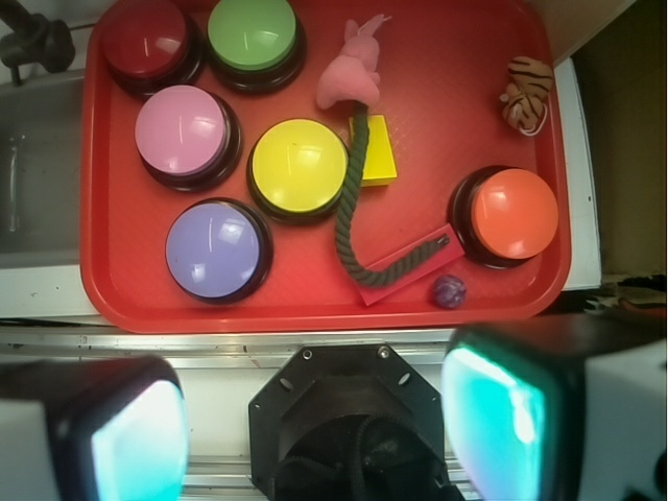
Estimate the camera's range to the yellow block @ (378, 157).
The yellow block @ (378, 157) sits about 0.282 meters away.
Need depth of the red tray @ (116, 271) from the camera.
0.298 meters from the camera.
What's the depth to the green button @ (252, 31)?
Around 0.268 meters.
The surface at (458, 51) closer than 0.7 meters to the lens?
yes
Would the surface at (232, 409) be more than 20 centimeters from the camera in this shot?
yes
